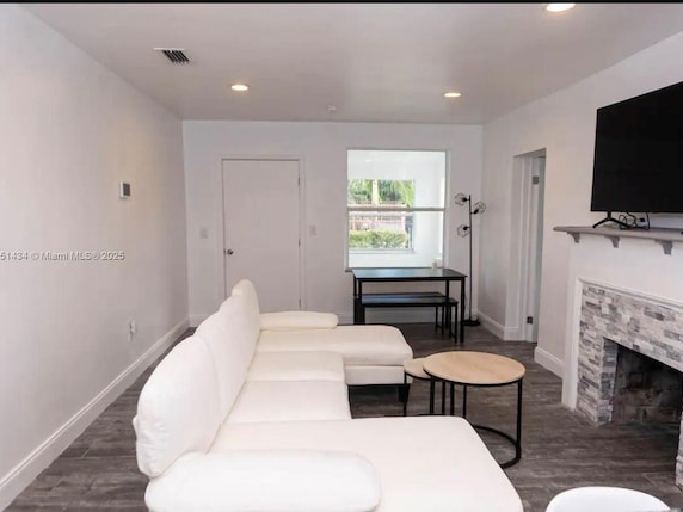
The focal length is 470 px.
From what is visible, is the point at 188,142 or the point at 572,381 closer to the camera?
the point at 572,381

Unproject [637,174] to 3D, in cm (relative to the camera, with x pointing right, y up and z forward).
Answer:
(166, 46, 256)

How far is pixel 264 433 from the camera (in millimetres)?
1858

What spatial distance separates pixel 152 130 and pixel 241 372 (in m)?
2.63

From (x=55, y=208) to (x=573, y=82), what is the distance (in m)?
3.50

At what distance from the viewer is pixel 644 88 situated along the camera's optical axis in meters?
2.74

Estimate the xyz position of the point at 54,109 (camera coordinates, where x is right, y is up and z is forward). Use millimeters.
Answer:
(-1496, 766, 2476)

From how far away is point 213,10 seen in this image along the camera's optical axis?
2.08 metres

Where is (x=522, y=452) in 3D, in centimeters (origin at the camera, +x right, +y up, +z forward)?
(99, -108, 252)

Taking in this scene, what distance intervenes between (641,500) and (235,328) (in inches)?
73.2

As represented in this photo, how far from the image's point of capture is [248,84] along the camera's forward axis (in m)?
3.52

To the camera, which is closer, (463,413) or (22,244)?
(22,244)

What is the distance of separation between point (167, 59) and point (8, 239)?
1480 millimetres

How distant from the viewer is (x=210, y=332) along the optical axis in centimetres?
209

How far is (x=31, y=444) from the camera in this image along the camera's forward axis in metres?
2.28

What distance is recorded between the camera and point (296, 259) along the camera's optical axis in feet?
17.5

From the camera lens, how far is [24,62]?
7.23ft

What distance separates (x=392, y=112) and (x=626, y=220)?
244cm

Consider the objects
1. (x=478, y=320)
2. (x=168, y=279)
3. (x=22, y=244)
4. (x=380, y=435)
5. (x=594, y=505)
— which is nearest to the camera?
(x=594, y=505)

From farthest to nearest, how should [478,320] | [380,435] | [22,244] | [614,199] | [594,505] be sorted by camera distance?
1. [478,320]
2. [614,199]
3. [22,244]
4. [380,435]
5. [594,505]

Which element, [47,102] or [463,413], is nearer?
[47,102]

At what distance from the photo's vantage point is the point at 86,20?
220 centimetres

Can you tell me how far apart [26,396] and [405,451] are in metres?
1.78
